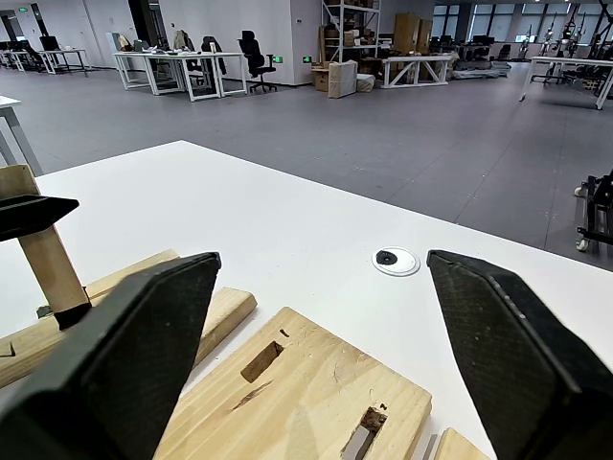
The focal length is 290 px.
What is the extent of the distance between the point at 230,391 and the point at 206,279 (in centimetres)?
14.6

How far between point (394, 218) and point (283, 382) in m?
0.311

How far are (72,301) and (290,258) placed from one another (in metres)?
0.215

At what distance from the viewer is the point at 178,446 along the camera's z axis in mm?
174

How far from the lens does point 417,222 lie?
0.435 m

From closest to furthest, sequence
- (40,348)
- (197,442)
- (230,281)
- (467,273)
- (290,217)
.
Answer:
1. (467,273)
2. (197,442)
3. (40,348)
4. (230,281)
5. (290,217)

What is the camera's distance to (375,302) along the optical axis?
0.305 metres

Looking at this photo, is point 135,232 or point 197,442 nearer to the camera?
point 197,442

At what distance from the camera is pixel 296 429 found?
0.179 metres

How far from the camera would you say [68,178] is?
597mm

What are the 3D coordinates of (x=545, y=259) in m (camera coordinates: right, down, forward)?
(0.279, 0.019, 0.358)

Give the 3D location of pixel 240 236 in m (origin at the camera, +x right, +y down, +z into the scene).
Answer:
(-0.109, -0.011, 0.411)

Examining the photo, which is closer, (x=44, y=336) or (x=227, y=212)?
(x=44, y=336)

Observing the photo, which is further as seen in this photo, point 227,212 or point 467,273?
point 227,212

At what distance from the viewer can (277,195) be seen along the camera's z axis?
518 mm

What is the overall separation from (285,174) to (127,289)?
55.1cm

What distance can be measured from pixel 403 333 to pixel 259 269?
0.178m

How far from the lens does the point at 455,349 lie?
0.079 m

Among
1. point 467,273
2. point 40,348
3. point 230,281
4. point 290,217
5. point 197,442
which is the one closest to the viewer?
point 467,273

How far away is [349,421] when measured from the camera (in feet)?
0.599

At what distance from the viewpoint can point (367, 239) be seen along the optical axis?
40.1 cm

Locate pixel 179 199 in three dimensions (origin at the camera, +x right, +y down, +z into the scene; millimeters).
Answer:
(-243, -77, 509)

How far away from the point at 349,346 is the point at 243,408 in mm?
87
